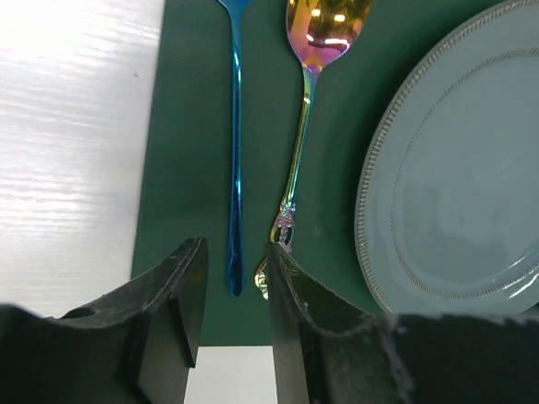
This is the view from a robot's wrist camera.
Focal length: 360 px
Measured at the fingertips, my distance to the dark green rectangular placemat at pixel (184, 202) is 5.9 centimetres.
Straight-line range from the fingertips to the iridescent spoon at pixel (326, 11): 11.2 centimetres.
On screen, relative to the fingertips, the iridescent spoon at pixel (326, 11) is higher.
